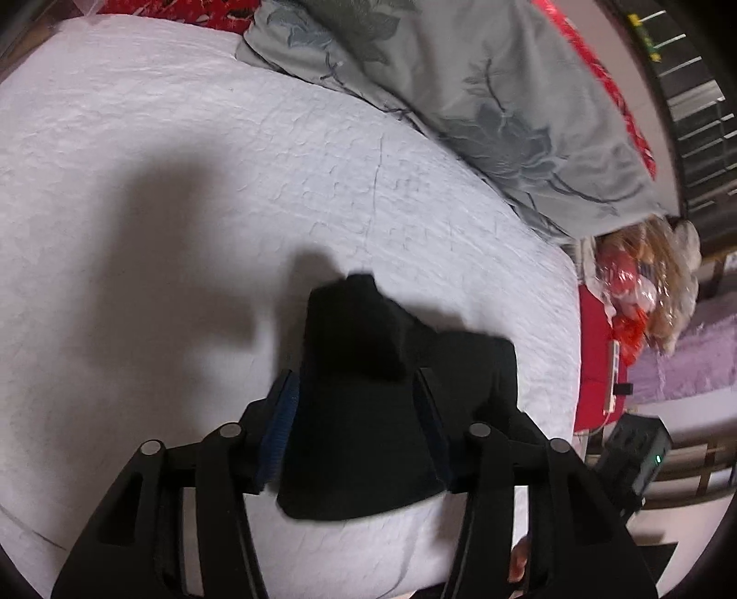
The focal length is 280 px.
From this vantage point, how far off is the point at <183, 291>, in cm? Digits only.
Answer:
14.8
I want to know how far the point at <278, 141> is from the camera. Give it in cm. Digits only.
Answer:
20.3
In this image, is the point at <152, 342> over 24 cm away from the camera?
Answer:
No
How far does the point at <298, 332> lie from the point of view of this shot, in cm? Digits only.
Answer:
18.0
